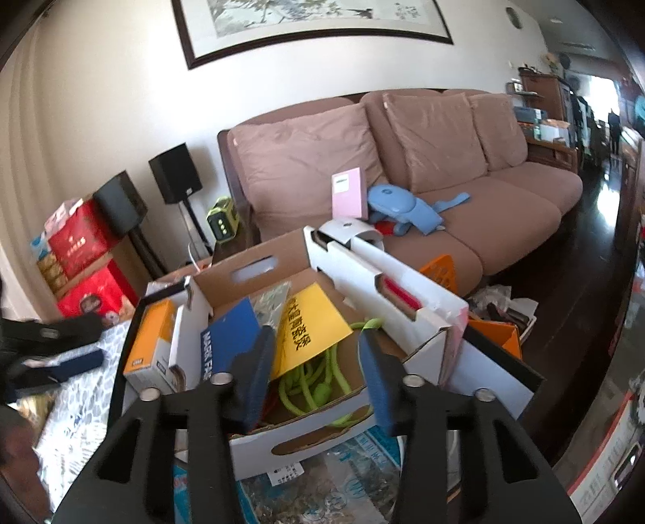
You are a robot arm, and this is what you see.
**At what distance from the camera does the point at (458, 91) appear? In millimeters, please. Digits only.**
1001

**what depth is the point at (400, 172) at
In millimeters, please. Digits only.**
1000

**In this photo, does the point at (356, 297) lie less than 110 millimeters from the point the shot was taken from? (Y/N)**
N

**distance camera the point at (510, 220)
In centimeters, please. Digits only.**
66.2

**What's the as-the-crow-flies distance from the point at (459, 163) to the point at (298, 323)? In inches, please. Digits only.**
46.7

